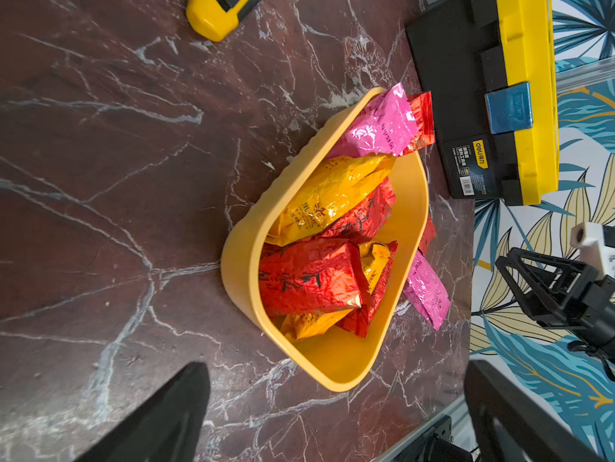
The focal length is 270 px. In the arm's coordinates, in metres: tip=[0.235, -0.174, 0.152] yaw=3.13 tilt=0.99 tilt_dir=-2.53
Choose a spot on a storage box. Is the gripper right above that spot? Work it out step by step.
Storage box: pixel (239, 270)
Going straight down, the gripper lands at: (175, 304)
Offset right in the image ≈ 0.018 m
Offset up in the image ≈ 0.023 m
Image right, in the arm's axes = (cos(yaw), sin(yaw)) = (cos(3.13), sin(3.13)) = (-1.000, 0.012)
Image up, in the arm's axes = (-sin(yaw), cos(yaw)) = (-0.012, -1.000)
Move = offset right · image right + offset up · image up = 0.018 · (-1.000, 0.012) + 0.023 · (-0.012, -1.000) = (-0.018, -0.023) m
Target = tip + move = (0.235, -0.174) + (-0.018, -0.023) = (0.217, -0.197) m
Length of the move = √((-0.018)² + (-0.023)²) = 0.029 m
Lined up (within 0.02 m)? 0.029 ≥ 0.02, so no
